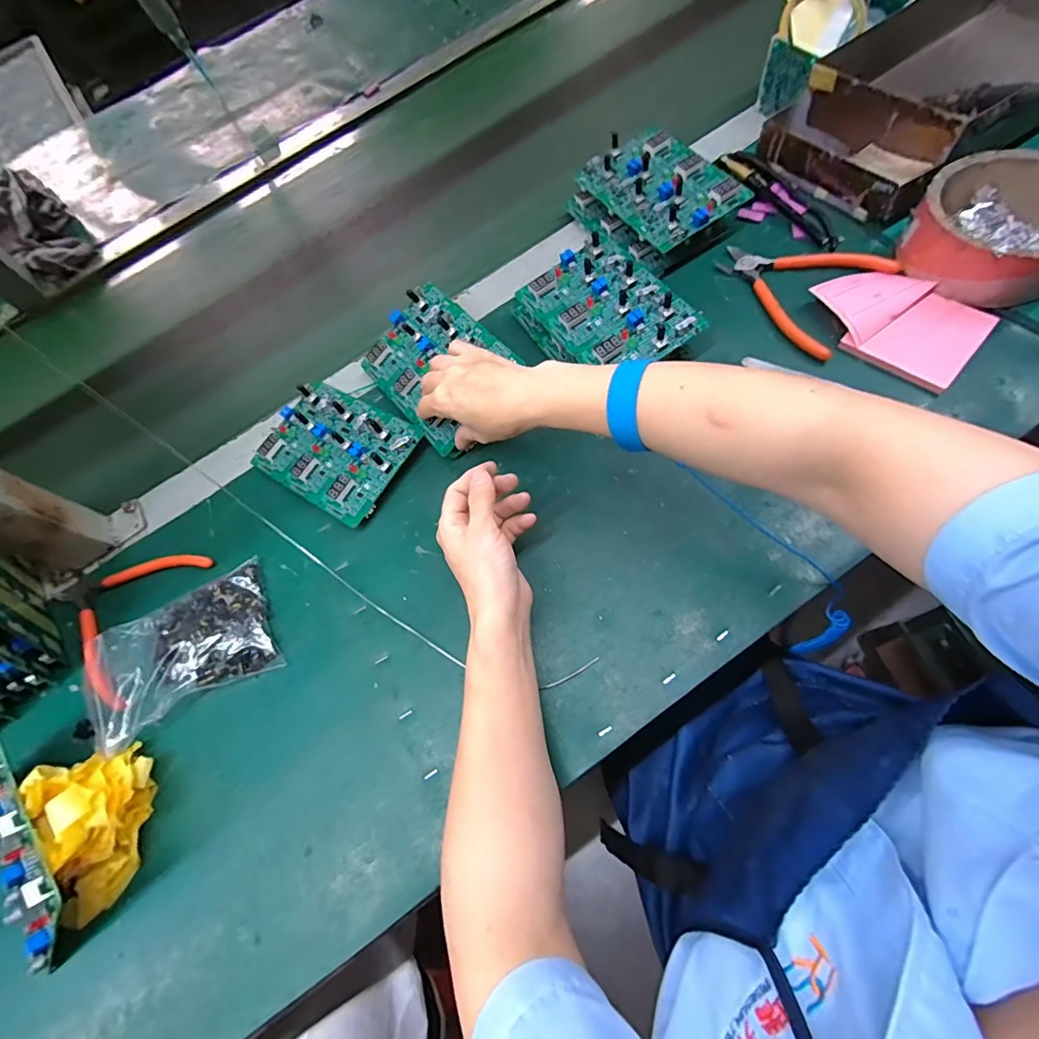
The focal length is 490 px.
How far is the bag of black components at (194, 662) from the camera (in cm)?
39.9
